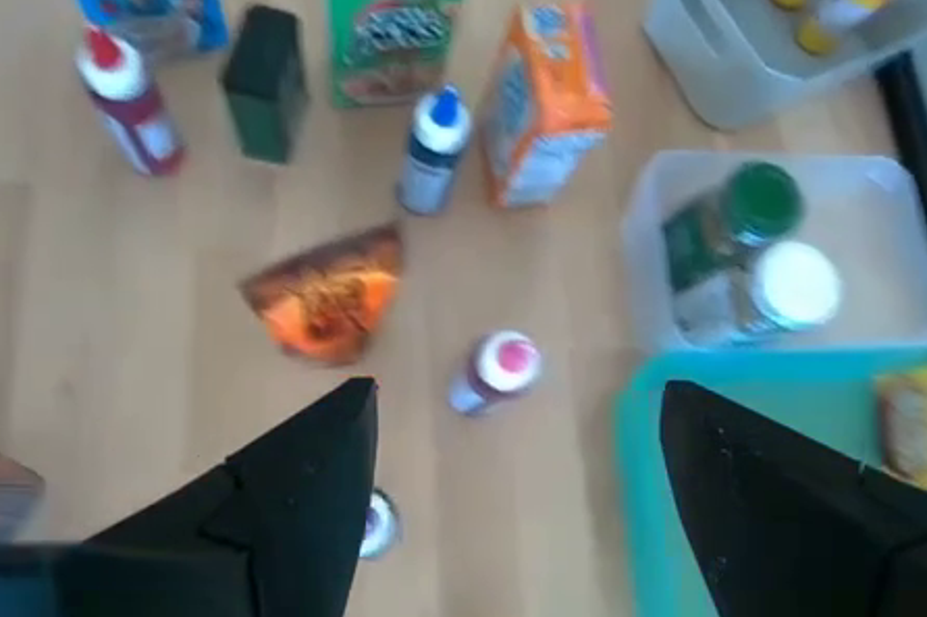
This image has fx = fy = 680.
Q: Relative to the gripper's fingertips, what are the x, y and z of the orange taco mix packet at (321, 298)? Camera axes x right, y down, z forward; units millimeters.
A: [-81, -17, 226]
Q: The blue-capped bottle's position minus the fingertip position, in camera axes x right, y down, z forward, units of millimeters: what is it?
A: [-23, -106, 249]
